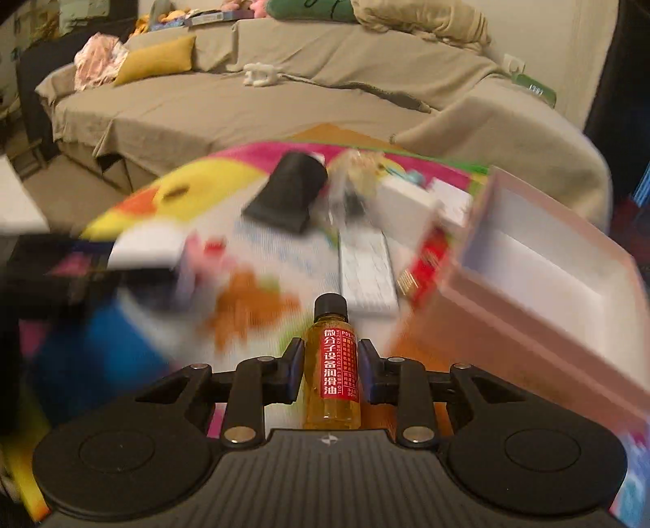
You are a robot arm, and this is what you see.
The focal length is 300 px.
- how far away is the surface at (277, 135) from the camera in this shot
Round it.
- 59 centimetres
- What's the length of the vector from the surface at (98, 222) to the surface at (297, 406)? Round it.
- 26 centimetres
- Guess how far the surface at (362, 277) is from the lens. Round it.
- 22 centimetres
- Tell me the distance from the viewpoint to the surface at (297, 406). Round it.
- 15 centimetres
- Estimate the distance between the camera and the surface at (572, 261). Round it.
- 26 centimetres
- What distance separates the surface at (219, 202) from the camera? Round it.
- 26 centimetres
